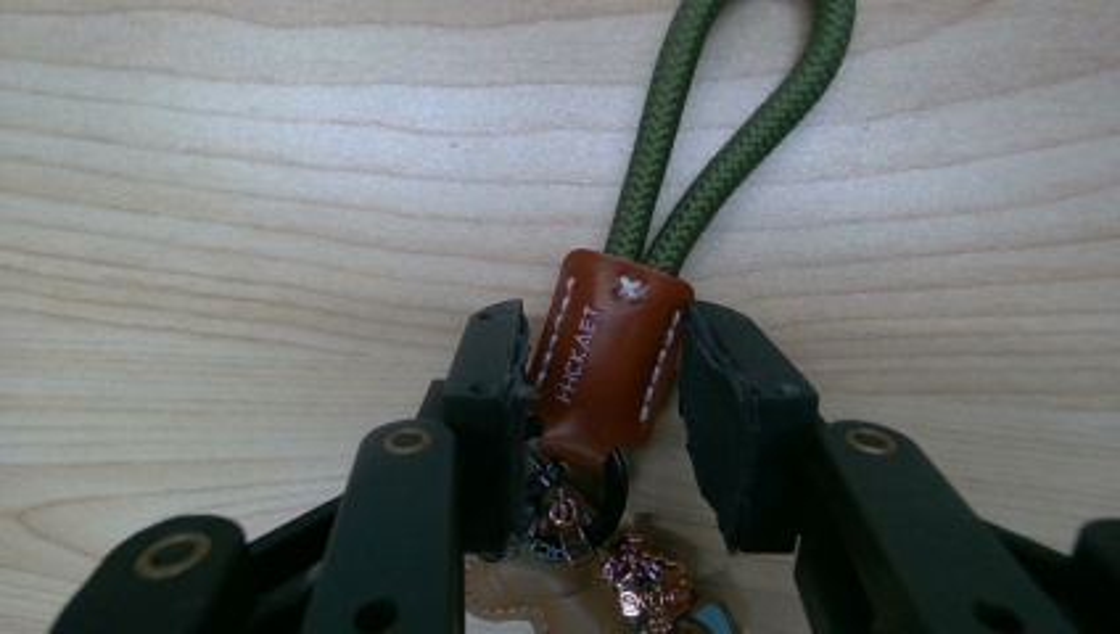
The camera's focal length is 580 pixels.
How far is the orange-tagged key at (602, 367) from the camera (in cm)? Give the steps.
Physical span ≈ 3.2 cm
Edge pixels: (573, 464), (635, 264)
Span in the image = √((635 - 573)² + (464 - 264)²) = 209 px
Depth = focal length × physical span / span in the image = 580 × 3.2 / 209 = 8.9 cm
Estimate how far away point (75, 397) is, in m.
0.127
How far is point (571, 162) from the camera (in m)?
0.114
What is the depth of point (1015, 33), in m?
0.105
